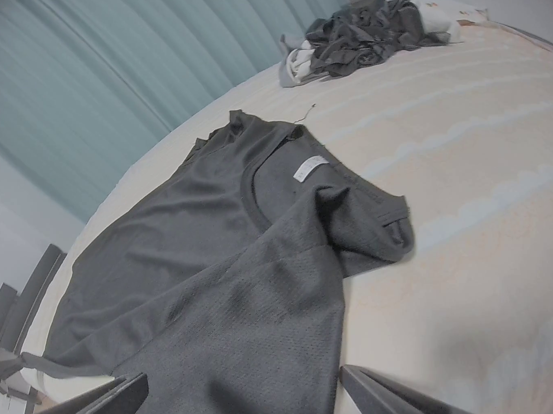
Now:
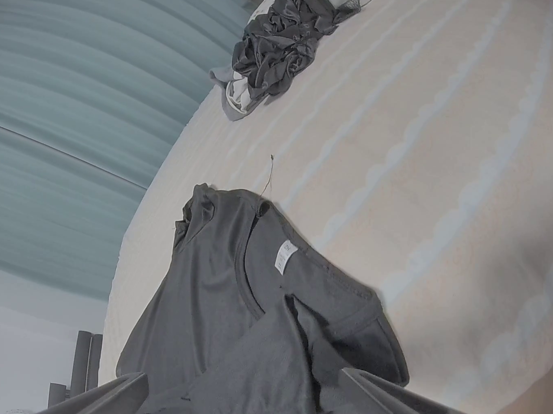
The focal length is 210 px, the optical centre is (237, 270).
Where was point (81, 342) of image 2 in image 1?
[47, 255]
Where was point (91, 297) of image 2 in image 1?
[77, 217]
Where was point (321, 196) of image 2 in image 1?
[342, 153]
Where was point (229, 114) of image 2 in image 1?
[282, 80]
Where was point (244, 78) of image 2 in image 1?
[312, 49]
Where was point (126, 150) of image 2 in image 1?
[169, 87]
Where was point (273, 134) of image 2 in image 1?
[317, 101]
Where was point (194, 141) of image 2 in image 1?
[237, 97]
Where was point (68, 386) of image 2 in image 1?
[19, 292]
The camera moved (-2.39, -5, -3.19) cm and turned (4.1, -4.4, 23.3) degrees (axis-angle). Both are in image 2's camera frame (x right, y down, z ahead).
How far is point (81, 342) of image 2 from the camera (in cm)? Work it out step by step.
In image 1: (47, 255)
Lens distortion: too large to triangulate
Depth ≈ 194.6 cm
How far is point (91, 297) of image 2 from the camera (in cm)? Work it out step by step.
In image 1: (77, 217)
Lens distortion: too large to triangulate
Depth ≈ 238.0 cm
